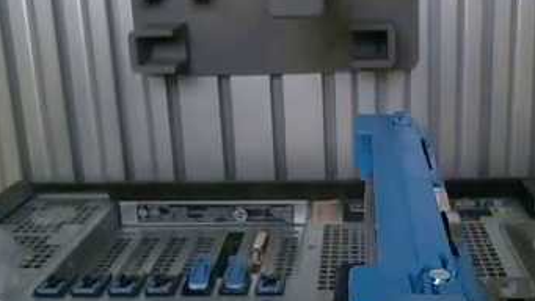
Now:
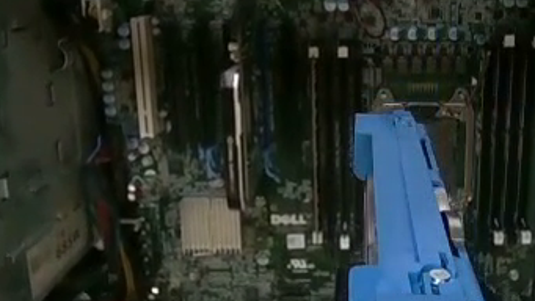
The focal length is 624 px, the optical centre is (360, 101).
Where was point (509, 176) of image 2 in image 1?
out of view
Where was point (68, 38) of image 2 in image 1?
out of view
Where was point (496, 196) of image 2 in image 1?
out of view
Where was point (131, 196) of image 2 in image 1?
out of view
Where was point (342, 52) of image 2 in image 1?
out of view
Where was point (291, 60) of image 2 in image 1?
out of view
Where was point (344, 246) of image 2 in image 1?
out of view
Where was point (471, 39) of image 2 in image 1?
hidden
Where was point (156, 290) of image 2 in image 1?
out of view
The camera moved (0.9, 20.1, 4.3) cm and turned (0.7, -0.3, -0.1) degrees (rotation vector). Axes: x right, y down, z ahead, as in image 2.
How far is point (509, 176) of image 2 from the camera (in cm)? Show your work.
Same point in image 1: out of view, so can't triangulate
Depth ~ 47.1 cm
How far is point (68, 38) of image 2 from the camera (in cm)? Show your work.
Same point in image 1: out of view, so can't triangulate
Depth ~ 40.4 cm
